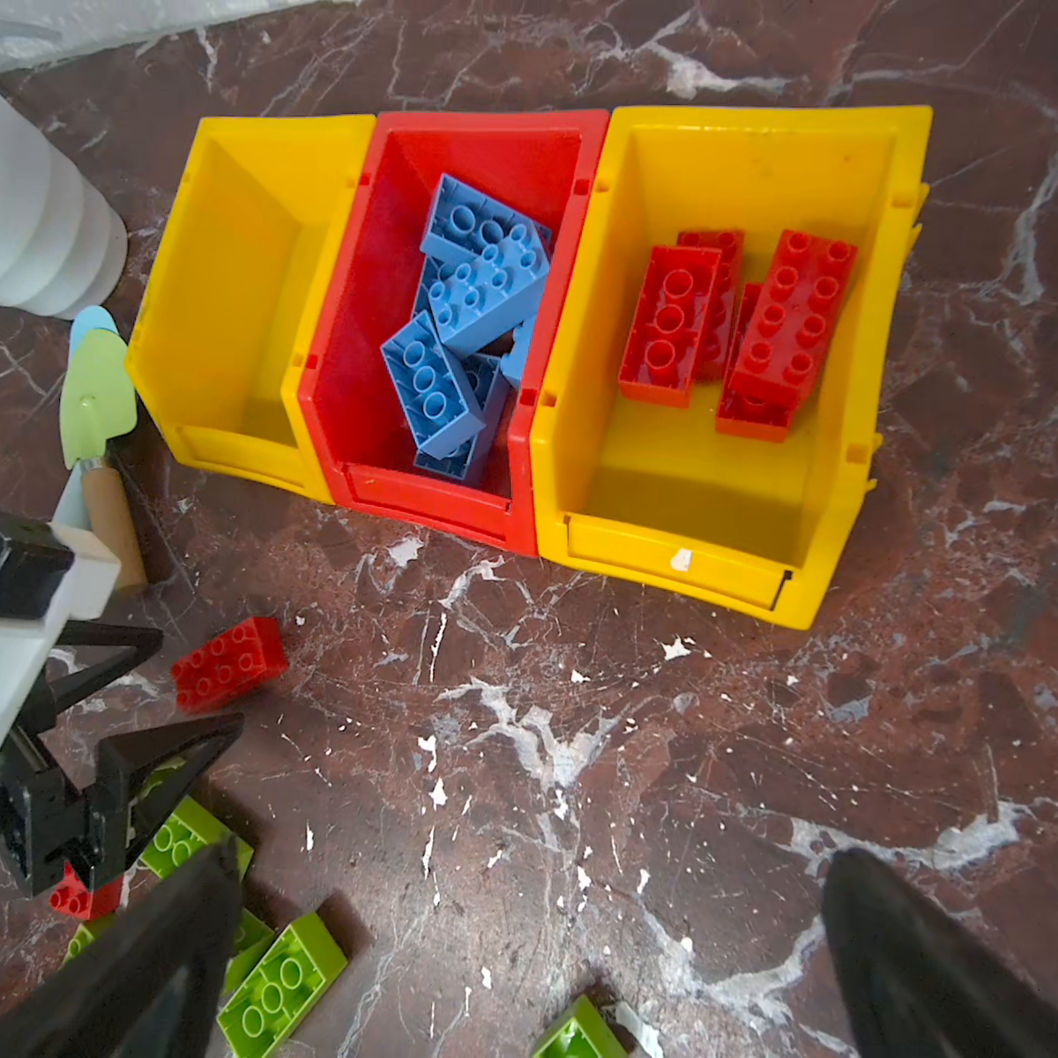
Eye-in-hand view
Which of the red studded plastic brick at (224, 670) or the small green brick at (301, 964) would a wiper moving upward from the image's bottom border reach sooner?
Answer: The small green brick.
If you swept your gaze across the photo from one side edge to the other, which edge, left or right, should you start from to reach the small green brick at (301, 964) as late as possible?
Answer: Right.
